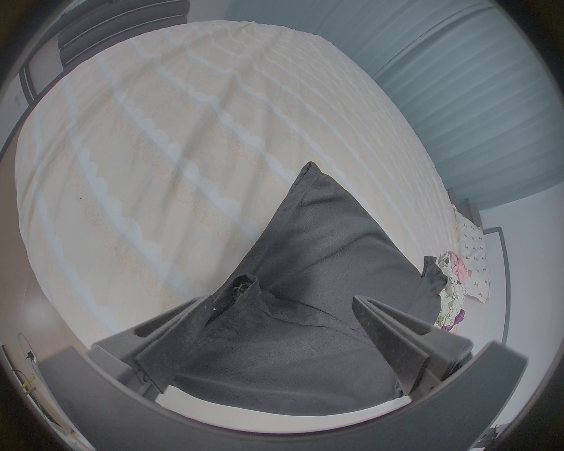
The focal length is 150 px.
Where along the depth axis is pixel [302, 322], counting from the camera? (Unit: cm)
About 14.0 centimeters
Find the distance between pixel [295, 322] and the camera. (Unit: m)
About 0.137 meters
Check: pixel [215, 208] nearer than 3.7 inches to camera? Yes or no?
No
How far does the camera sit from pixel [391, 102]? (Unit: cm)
About 63.3 centimeters
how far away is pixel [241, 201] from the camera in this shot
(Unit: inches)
About 5.7 inches
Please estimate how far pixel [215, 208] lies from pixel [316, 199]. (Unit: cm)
About 11.0 centimeters
